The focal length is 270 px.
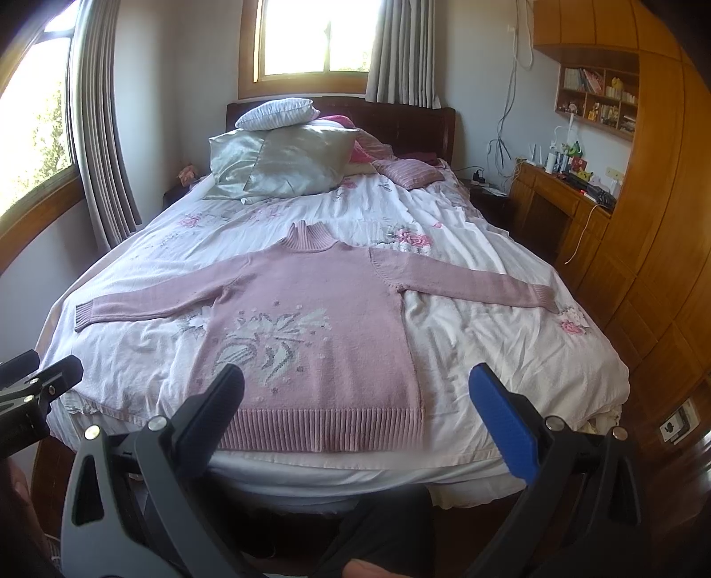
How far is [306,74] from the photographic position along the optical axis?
1601mm

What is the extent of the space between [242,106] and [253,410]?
214.0cm

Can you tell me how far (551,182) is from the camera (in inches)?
64.10

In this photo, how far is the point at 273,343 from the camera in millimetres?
506

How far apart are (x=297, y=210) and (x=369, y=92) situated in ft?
4.32

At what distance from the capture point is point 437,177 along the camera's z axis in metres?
1.42

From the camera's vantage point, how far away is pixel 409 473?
0.38 m

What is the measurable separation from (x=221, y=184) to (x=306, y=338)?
104.1 centimetres

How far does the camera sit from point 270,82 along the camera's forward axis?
62.48 inches

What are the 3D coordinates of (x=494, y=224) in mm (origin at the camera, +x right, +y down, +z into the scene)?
(1149, -549, 2020)

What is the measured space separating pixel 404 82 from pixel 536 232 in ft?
5.54

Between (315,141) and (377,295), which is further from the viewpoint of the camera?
(315,141)

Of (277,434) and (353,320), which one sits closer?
(277,434)

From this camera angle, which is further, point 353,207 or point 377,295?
point 353,207

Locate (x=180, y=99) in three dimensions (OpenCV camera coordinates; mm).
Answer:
(-1504, -1628, 1519)

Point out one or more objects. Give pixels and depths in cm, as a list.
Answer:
- pink knitted sweater (310,329): 53.8 cm
- bed (510,355): 49.6 cm

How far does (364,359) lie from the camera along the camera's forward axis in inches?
19.02

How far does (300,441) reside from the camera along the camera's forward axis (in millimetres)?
394
